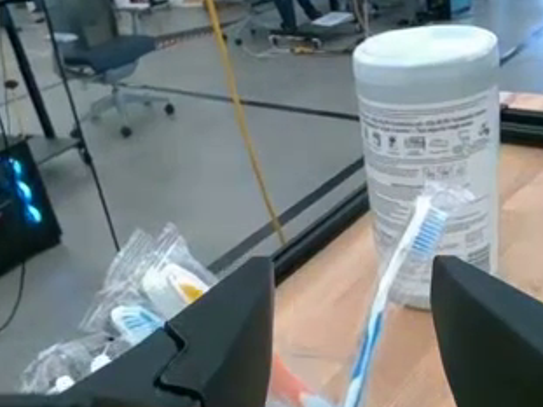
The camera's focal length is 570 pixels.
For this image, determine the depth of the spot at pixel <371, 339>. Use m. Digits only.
0.31
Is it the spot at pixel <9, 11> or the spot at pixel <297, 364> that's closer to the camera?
spot at pixel <297, 364>
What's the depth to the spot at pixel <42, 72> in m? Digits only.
3.48
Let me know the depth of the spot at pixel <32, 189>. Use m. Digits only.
2.39
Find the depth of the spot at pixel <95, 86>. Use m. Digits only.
4.02
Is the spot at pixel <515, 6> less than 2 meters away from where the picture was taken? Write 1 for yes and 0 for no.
0
